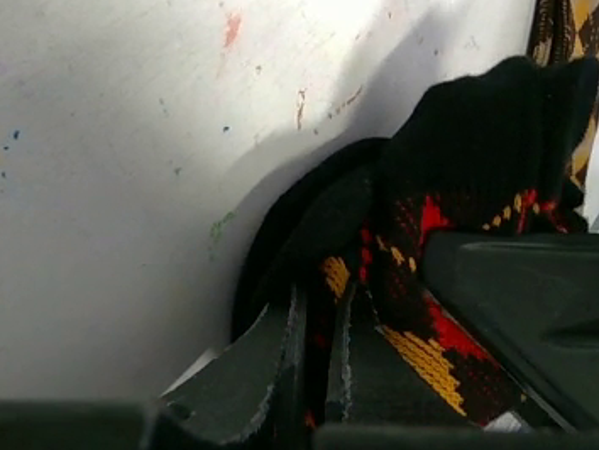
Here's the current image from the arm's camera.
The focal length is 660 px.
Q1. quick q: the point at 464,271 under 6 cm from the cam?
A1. no

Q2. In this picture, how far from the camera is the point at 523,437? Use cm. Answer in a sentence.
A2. The z-distance from the camera to the point at 523,437 is 3.3 cm.

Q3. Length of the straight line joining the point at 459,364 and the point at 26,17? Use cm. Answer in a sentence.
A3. Measured in 3D, the distance from the point at 459,364 to the point at 26,17 is 10.6 cm.

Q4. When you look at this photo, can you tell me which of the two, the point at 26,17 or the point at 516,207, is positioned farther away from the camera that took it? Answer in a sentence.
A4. Comparing how far the point at 26,17 and the point at 516,207 are from the camera, the farther is the point at 516,207.

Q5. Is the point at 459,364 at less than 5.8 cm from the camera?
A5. no

